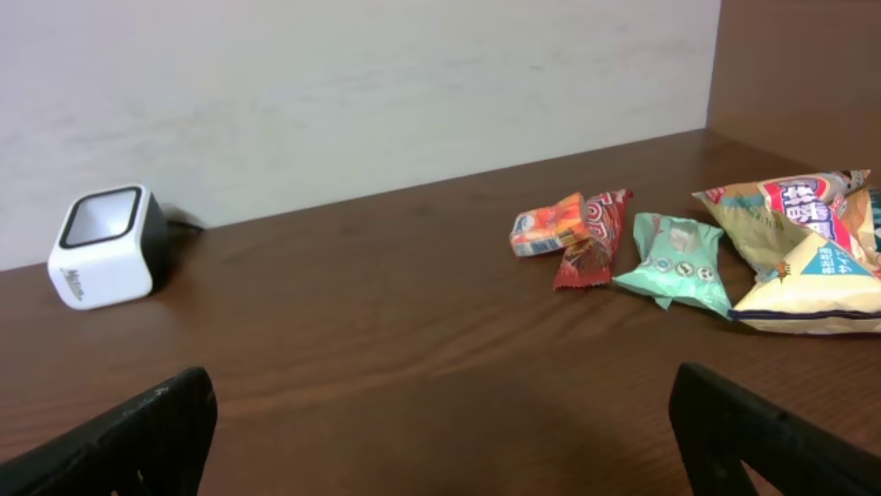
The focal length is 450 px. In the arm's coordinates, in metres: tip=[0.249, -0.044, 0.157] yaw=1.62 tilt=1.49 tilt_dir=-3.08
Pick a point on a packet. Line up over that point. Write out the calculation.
Packet: at (675, 274)
Going straight down, the gripper lands: below the image
Error right in the image ≈ 0.166 m
Error up in the image ≈ 0.227 m
Image right, in the arm's axes = (cos(yaw), sin(yaw)) = (cos(1.62), sin(1.62)) = (-0.049, 0.999)
Image up, in the arm's axes = (-sin(yaw), cos(yaw)) = (-0.999, -0.049)
Move = error right * image right + error up * image up = 0.166 * (-0.049, 0.999) + 0.227 * (-0.999, -0.049) = (-0.235, 0.155) m
Target = tip + move = (0.249, -0.044) + (-0.235, 0.155) = (0.014, 0.111) m
Distance to move = sqrt((-0.235)^2 + 0.155^2) = 0.282 m
Lined up to begin with (within 0.02 m)? 0.282 >= 0.02, so no
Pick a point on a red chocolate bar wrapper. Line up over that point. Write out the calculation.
Red chocolate bar wrapper: at (585, 267)
Going straight down, the gripper lands: below the image
Error right in the image ≈ 0.108 m
Error up in the image ≈ 0.267 m
Image right, in the arm's axes = (cos(yaw), sin(yaw)) = (cos(1.62), sin(1.62)) = (-0.049, 0.999)
Image up, in the arm's axes = (-sin(yaw), cos(yaw)) = (-0.999, -0.049)
Move = error right * image right + error up * image up = 0.108 * (-0.049, 0.999) + 0.267 * (-0.999, -0.049) = (-0.272, 0.095) m
Target = tip + move = (0.249, -0.044) + (-0.272, 0.095) = (-0.023, 0.051) m
Distance to move = sqrt((-0.272)^2 + 0.095^2) = 0.288 m
Lined up to begin with (within 0.02 m)? 0.288 >= 0.02, so no
